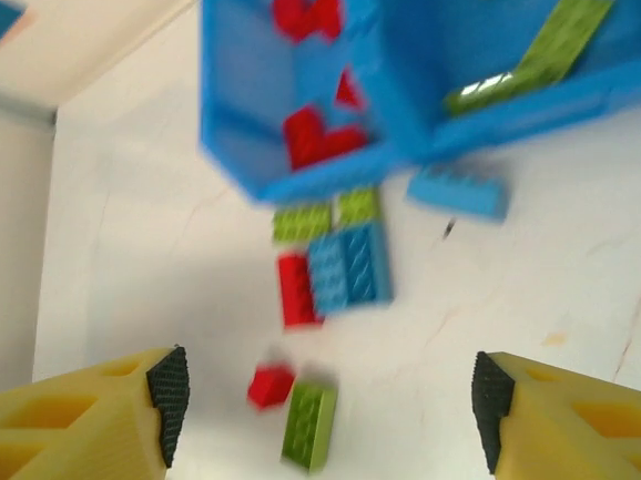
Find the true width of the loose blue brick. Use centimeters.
2.4
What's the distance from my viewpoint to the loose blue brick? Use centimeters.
29.2
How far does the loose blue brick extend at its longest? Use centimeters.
6.9
